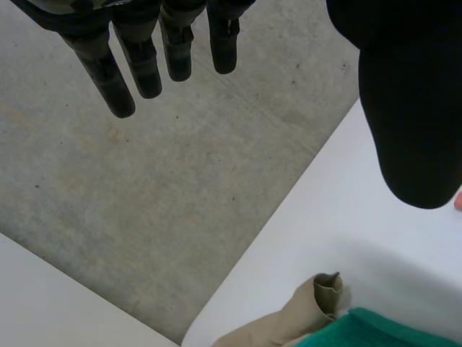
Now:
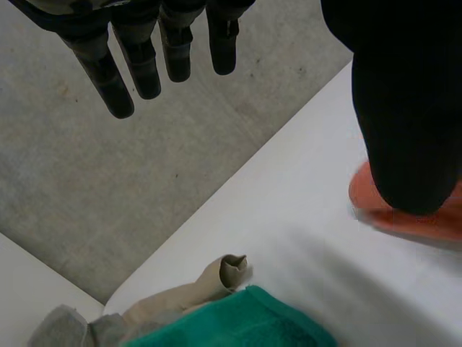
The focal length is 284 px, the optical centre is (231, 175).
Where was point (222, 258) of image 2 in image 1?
[314, 278]
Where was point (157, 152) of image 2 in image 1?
[210, 178]
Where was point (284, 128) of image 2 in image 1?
[338, 129]
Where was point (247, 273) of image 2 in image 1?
[345, 294]
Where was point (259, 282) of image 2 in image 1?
[362, 303]
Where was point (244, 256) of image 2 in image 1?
[337, 274]
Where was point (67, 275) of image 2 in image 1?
[139, 317]
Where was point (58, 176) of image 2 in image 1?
[119, 216]
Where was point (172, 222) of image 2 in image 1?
[236, 248]
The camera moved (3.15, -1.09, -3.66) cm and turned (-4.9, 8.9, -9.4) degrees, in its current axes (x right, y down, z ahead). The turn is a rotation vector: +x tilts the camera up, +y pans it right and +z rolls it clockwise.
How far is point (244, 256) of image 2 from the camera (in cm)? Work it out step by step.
Same point in image 1: (337, 274)
Lens distortion: small
Corrected for the turn = (337, 274) rotated by (4.9, -8.9, 9.4) degrees = (273, 256)
Parallax in x = 273 - 244 = 29 px
Pixels from centre = 273 - 231 = 42 px
Depth = (focal length × move right - pixels from centre × move ahead) / parallax = (284 × 3.15 - 42 × (-3.66)) / 29 = (894.6 - (-153.72)) / 29 = 1048.32 / 29 = 36.1 cm
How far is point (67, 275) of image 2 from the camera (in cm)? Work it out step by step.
Same point in image 1: (139, 317)
Lens distortion: small
Corrected for the turn = (139, 317) rotated by (4.9, -8.9, 9.4) degrees = (71, 276)
Parallax in x = 71 - 67 = 4 px, too small to triangulate
Depth ≈ 67.9 cm
